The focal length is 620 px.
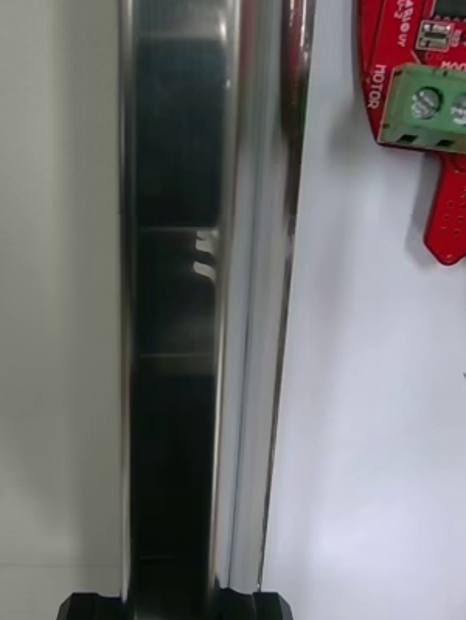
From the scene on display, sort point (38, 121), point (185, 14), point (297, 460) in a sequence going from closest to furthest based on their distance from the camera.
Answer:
point (185, 14) < point (38, 121) < point (297, 460)

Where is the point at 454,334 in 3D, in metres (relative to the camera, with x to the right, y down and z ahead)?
(0.036, 0.004, 0.105)

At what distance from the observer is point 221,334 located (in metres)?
0.07

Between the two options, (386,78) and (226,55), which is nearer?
(226,55)

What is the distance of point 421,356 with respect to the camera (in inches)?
4.15

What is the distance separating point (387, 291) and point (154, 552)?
0.05 m

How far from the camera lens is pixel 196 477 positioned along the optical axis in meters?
0.08

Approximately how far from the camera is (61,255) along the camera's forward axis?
0.312ft

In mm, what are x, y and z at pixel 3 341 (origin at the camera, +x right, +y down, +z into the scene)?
(-38, 5, 99)

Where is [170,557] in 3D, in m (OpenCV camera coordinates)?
(-0.008, 0.032, 0.080)

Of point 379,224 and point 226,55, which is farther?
point 379,224

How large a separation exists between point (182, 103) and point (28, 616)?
4.18 inches

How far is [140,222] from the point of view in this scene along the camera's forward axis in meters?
0.07

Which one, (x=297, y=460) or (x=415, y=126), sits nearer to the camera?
(x=415, y=126)

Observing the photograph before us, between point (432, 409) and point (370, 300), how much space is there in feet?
0.08

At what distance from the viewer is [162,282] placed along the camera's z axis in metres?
0.07

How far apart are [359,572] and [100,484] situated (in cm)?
5.3

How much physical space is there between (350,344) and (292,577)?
49 mm

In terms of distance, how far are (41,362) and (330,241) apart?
51 mm

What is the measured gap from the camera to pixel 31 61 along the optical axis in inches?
3.37

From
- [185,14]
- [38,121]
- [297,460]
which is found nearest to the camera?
[185,14]

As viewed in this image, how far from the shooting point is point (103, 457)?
0.11 metres

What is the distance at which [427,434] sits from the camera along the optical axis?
0.362 feet
